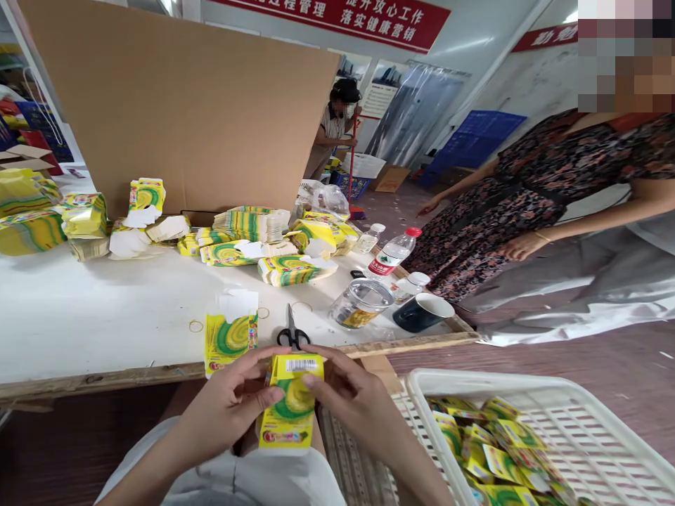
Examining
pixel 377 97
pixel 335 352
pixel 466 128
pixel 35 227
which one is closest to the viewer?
pixel 335 352

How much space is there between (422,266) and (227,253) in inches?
39.82

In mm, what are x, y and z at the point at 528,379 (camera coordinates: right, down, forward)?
(425, 401, 701)

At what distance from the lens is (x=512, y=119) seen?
4263 mm

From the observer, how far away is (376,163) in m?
3.228

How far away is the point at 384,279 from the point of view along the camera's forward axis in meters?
0.726

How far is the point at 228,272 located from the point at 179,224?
0.729 ft

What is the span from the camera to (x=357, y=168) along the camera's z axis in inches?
122.72

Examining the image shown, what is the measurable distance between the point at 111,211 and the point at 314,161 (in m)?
1.885

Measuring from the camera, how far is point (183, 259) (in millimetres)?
505

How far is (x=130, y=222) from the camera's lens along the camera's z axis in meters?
0.406

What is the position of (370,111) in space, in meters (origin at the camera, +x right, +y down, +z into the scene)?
(0.528, -3.415, 4.287)

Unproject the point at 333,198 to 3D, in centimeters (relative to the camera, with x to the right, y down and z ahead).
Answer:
(-2.5, -31.1, 97.8)

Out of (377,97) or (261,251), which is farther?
(377,97)

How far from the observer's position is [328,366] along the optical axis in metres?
0.278

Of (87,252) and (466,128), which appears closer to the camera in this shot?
(87,252)

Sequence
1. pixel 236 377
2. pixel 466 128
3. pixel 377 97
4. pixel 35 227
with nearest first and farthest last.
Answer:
pixel 236 377 < pixel 35 227 < pixel 377 97 < pixel 466 128

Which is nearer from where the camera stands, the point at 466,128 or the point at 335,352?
the point at 335,352

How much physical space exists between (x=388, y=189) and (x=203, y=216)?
387.3 cm

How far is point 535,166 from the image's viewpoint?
94.2 cm

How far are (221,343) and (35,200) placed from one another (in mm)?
704

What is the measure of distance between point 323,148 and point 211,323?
7.221ft

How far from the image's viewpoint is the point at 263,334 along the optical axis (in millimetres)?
429
